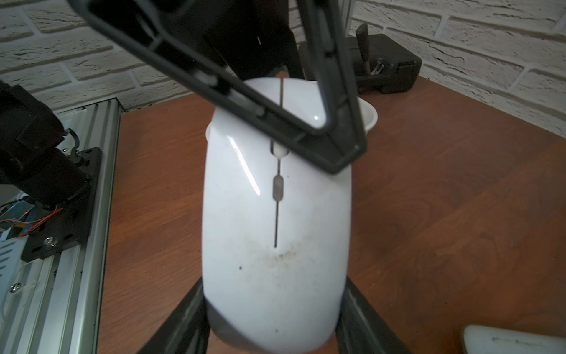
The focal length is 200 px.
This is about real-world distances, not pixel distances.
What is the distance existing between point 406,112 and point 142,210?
0.489 metres

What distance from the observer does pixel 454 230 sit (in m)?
0.235

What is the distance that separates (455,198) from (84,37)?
29.08 inches

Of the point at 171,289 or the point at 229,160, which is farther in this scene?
the point at 171,289

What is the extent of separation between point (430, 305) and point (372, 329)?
0.183 m

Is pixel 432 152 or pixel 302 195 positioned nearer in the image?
pixel 302 195

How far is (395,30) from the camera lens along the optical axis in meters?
0.541

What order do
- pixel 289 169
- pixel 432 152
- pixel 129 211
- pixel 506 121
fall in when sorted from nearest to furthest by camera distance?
pixel 289 169
pixel 129 211
pixel 432 152
pixel 506 121

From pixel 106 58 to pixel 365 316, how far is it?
0.651 metres

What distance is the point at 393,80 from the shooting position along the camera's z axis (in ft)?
1.384

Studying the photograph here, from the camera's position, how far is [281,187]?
0.073m

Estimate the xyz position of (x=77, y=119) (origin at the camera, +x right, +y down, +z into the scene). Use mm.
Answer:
(-448, -117, 453)

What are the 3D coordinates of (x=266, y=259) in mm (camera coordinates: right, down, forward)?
(-2, 29, 74)

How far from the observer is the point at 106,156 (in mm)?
366

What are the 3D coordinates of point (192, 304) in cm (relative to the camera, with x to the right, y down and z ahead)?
(-3.0, 4.5, 7.3)

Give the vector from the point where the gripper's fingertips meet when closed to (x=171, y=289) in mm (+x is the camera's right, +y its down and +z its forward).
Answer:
(-112, 67, 122)

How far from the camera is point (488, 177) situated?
280 mm

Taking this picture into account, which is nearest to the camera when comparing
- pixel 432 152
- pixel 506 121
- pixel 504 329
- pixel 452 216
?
pixel 504 329

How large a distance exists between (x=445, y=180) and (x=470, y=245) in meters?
0.090

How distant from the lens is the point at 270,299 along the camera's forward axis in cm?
7.4

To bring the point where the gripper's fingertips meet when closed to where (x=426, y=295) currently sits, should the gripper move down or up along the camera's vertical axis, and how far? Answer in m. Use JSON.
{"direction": "down", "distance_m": 0.061}

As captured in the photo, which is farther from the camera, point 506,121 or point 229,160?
point 506,121

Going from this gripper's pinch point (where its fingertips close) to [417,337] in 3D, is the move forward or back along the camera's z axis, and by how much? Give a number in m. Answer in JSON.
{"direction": "forward", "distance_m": 0.078}

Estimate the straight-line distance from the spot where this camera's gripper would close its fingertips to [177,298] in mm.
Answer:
171

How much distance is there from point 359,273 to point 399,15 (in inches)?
24.73

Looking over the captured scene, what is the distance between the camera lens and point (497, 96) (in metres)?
0.398

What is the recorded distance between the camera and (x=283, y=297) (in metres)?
0.074
